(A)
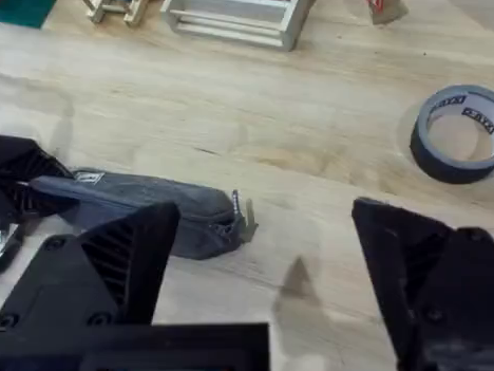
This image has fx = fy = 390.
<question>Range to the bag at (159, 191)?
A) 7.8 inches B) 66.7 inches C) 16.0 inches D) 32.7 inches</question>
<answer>C)</answer>
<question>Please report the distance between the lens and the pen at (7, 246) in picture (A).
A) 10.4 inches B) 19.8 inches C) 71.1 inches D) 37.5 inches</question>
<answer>B)</answer>
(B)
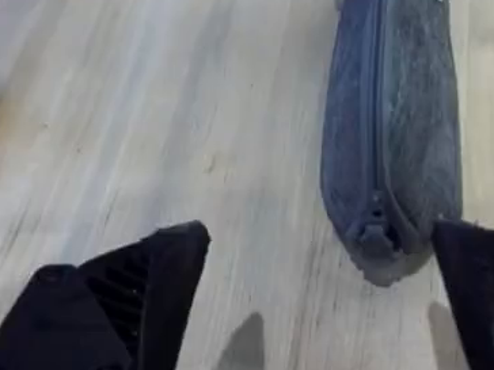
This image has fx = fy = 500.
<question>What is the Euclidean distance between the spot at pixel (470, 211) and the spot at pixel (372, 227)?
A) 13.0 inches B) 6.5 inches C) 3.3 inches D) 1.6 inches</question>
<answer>C)</answer>
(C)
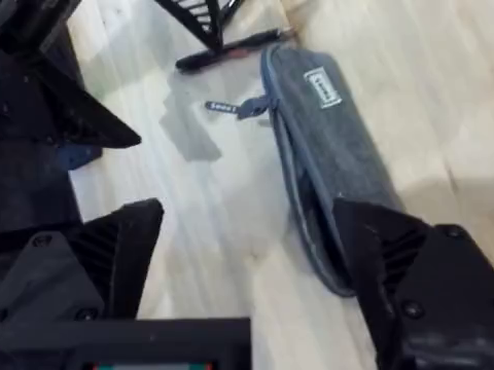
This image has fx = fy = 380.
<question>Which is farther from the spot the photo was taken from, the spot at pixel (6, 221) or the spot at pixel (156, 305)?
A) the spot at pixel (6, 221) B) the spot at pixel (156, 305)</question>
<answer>A)</answer>
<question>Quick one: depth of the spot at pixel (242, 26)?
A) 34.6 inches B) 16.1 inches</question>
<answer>B)</answer>
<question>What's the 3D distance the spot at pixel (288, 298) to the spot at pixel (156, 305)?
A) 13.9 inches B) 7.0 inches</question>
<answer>B)</answer>
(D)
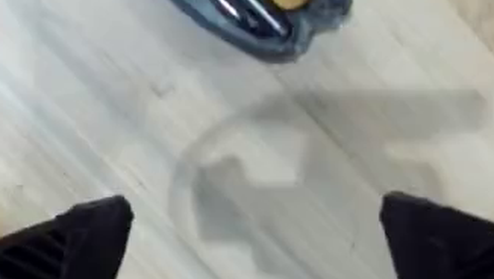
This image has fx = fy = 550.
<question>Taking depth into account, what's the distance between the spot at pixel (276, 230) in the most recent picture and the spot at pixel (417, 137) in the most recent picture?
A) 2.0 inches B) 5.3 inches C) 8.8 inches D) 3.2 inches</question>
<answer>B)</answer>
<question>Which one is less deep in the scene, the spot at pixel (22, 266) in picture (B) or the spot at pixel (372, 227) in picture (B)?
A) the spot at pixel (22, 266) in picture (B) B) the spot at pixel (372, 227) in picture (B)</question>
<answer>B)</answer>
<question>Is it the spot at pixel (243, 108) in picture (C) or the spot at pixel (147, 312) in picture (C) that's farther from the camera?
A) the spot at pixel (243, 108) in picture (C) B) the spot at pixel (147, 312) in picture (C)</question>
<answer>B)</answer>
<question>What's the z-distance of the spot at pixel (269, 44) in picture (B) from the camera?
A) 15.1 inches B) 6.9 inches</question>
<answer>A)</answer>
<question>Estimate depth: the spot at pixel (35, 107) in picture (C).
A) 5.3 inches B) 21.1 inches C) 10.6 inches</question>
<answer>C)</answer>
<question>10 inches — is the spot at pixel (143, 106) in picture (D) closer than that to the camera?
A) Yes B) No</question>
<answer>B)</answer>
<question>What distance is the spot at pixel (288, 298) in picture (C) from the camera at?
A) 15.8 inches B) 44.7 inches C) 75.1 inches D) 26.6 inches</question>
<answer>A)</answer>
